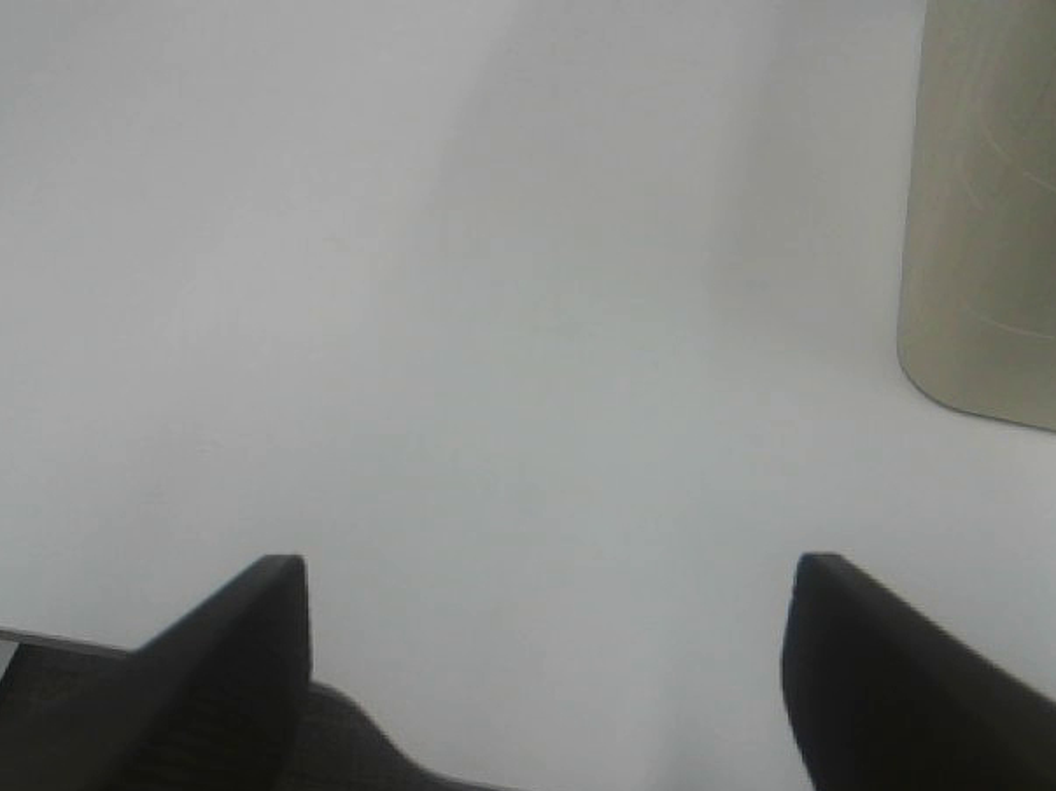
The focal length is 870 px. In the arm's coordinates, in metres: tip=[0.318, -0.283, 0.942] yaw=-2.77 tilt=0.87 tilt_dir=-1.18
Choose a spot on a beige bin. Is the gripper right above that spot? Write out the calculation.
Beige bin: at (1004, 296)
Spot straight below the gripper: (547, 776)
Error right in the picture: about 0.170 m
Error up in the picture: about 0.155 m
Picture right, in the arm's axes = (cos(yaw), sin(yaw)) = (cos(-2.77), sin(-2.77)) = (-0.932, -0.363)
Picture up, in the arm's axes = (-sin(yaw), cos(yaw)) = (0.363, -0.932)
Move = error right * picture right + error up * picture up = 0.170 * (-0.932, -0.363) + 0.155 * (0.363, -0.932) = (-0.102, -0.206) m
Goal = tip + move = (0.318, -0.283) + (-0.102, -0.206) = (0.216, -0.489) m
Length of the move = sqrt((-0.102)^2 + (-0.206)^2) = 0.230 m
Lined up (within 0.02 m)? 0.230 >= 0.02, so no
